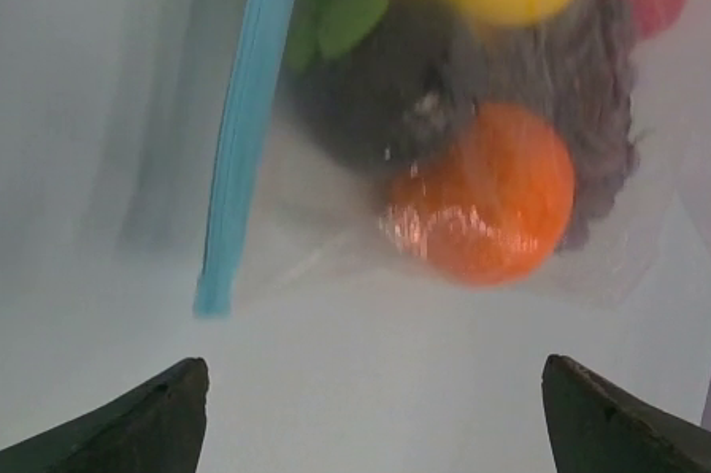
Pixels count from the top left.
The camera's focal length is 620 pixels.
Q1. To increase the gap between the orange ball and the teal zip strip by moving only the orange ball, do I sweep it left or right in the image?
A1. Right

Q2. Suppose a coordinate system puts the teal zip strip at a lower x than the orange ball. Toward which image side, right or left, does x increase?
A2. Right

